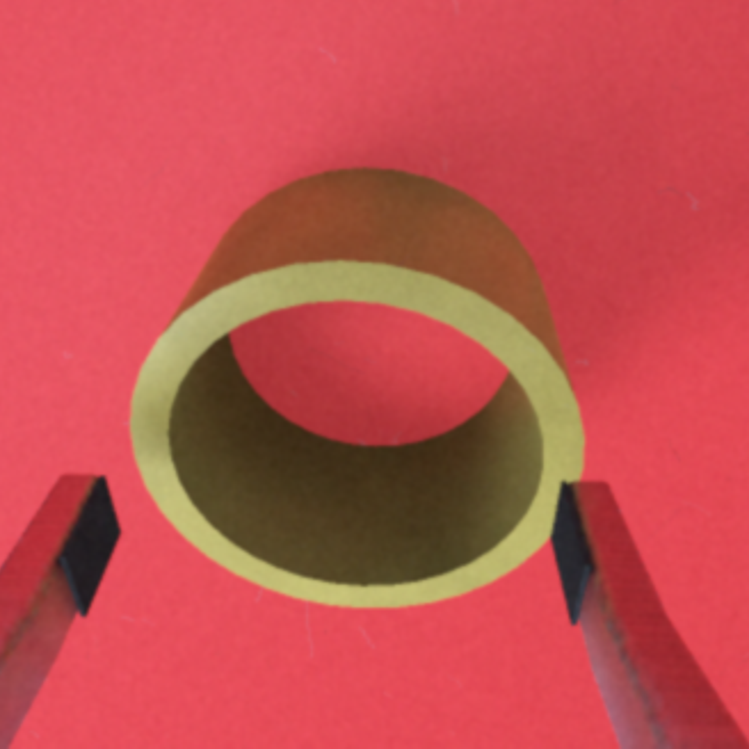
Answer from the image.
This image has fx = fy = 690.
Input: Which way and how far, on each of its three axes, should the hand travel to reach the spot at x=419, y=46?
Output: Right 1.6cm, up 7.0cm and forward 6.2cm
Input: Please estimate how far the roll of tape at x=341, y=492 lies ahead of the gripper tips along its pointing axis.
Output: Roughly 4.1cm
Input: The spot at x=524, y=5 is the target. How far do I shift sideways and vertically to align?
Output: Right 3.7cm and up 7.8cm
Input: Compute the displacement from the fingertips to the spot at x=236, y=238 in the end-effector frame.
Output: Left 2.2cm, up 3.5cm and forward 4.1cm
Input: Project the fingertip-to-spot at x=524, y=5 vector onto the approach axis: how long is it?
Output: Roughly 6.1cm
